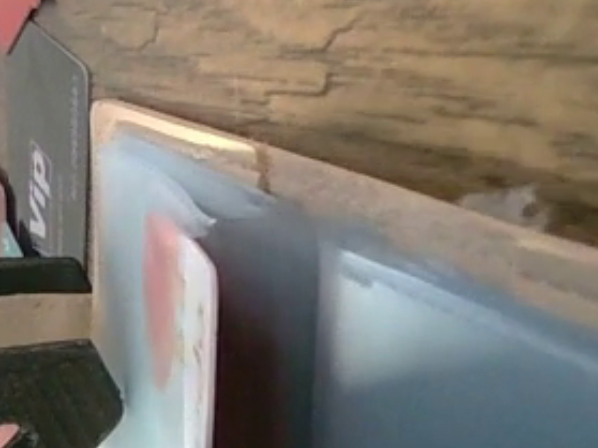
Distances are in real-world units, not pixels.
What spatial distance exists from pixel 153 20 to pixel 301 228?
49mm

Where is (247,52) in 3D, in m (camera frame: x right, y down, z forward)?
(-0.007, -0.022, 0.110)

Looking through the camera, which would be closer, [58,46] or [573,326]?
[573,326]

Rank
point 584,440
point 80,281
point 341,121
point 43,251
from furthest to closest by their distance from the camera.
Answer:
point 43,251 → point 80,281 → point 341,121 → point 584,440

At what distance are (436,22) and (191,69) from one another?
50 mm

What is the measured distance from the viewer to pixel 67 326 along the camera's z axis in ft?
0.527

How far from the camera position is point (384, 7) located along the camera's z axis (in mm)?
88

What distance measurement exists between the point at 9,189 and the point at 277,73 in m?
0.135

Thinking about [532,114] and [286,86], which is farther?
[286,86]

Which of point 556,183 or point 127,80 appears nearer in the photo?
point 556,183

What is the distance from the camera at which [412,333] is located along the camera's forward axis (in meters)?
0.090

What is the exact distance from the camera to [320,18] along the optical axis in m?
0.097

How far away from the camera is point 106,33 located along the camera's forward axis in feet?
0.486

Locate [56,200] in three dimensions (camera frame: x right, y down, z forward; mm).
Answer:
(-55, -5, 184)

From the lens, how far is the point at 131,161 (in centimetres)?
14.0

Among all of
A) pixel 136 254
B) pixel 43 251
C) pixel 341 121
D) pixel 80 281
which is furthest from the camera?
pixel 43 251

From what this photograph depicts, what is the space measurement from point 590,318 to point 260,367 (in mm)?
52

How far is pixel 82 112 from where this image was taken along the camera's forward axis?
162 millimetres

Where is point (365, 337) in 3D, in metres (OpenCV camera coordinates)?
(0.007, 0.013, 0.096)

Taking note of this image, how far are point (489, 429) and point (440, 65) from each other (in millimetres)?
35

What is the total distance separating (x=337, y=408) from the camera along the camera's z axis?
0.101 meters

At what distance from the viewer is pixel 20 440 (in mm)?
133

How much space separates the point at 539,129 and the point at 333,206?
30mm
